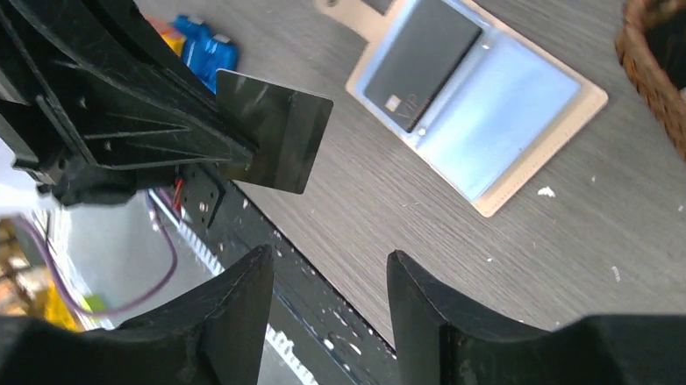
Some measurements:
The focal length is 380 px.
[request] What is the projected distance from the fingertips to the woven basket seen at column 661, row 39 along the approach direction?
Options: 1.2 centimeters | 11.3 centimeters | 2.5 centimeters | 5.4 centimeters
[reply] 11.3 centimeters
[request] fingertips—the black credit card seen at column 434, row 41 distance?
Options: 19.3 centimeters | 11.0 centimeters
[reply] 19.3 centimeters
[request] what sideways move puts the gripper in line with the woven basket seen at column 661, row 39?
Options: left: 17.3 centimeters | right: 17.3 centimeters
[reply] right: 17.3 centimeters
